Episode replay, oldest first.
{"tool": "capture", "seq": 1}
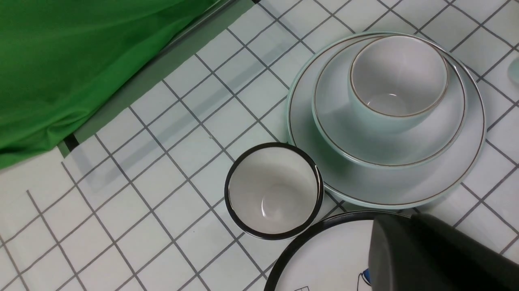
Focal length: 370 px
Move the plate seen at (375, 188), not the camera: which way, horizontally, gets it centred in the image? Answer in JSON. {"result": "left"}
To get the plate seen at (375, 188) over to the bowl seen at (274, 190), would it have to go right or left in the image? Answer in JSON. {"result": "left"}
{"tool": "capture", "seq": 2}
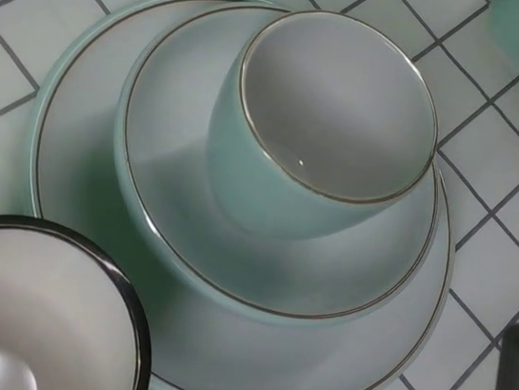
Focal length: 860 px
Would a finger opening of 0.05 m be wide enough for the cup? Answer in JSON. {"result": false}
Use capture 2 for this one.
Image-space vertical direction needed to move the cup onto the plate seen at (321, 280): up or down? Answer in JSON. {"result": "down"}
